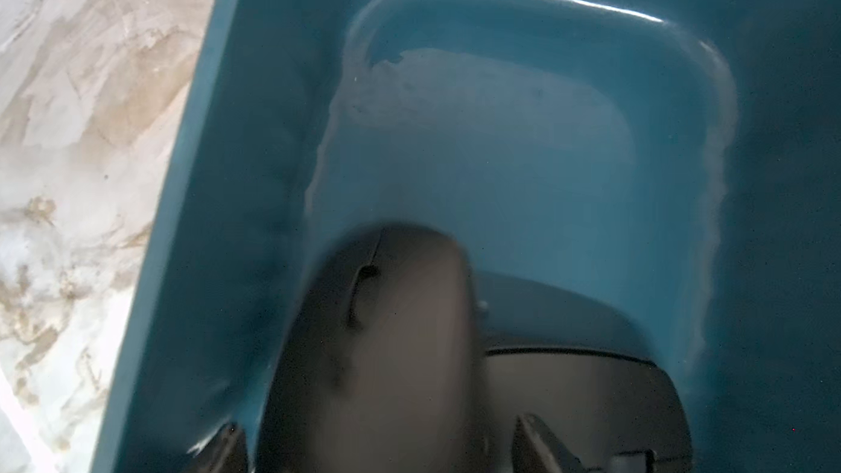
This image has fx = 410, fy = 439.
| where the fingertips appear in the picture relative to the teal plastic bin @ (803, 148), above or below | below |
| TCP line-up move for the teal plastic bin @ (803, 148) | right: 117 mm and up: 53 mm |
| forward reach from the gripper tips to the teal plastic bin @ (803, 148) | 43 mm |
